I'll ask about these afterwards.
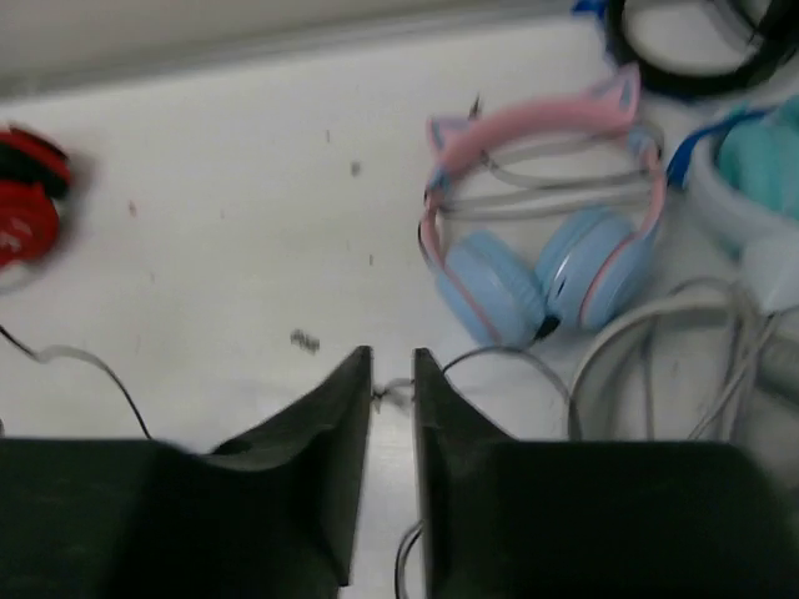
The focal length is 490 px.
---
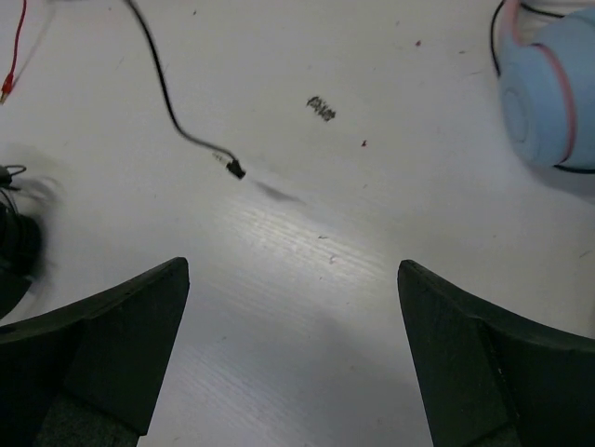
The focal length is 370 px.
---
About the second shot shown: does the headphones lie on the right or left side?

right

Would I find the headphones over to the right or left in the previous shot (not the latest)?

right

